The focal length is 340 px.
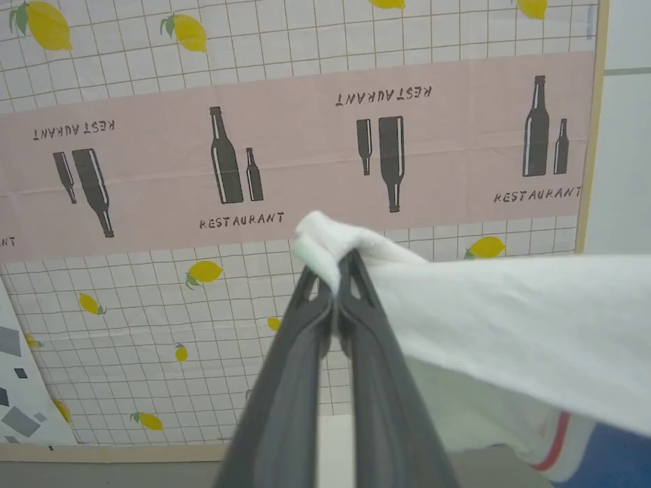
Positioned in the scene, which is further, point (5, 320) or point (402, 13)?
point (5, 320)

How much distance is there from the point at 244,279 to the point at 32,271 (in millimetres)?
426

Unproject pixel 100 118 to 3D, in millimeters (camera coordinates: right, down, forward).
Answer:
(-379, -212, 553)

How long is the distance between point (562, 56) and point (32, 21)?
0.84 m

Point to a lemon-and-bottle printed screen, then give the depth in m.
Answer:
(157, 169), 0.585 m

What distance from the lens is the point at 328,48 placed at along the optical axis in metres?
0.52

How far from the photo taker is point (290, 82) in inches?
21.08

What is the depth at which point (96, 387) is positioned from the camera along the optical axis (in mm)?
755

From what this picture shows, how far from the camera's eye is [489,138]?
0.57 meters

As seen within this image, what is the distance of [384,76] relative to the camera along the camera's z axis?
53.3 cm

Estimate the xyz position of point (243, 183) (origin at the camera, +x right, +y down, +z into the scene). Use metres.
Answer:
(-0.145, -0.107, 0.595)

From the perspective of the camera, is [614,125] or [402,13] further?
[614,125]

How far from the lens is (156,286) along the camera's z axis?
2.188 ft

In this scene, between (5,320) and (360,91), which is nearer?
(360,91)

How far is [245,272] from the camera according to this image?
657 millimetres

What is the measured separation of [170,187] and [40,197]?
0.820 feet

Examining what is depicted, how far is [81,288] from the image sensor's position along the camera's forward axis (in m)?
0.67

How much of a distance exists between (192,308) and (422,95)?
0.58m
